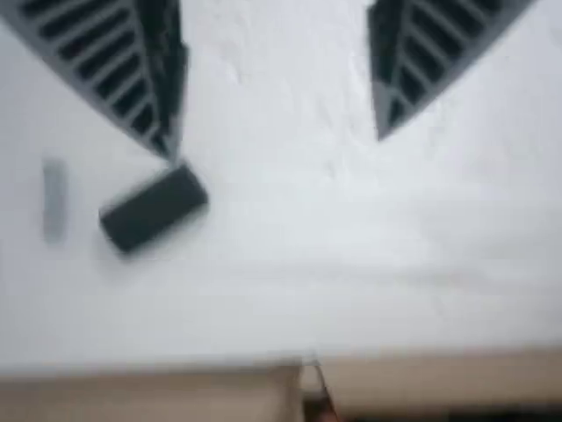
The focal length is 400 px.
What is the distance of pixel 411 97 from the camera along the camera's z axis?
62mm

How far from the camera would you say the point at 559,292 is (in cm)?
23.8

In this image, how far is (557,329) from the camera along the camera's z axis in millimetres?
238

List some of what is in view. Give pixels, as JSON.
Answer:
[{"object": "black sleeve", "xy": [154, 209]}]

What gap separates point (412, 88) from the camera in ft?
0.20

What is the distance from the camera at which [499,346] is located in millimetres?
246
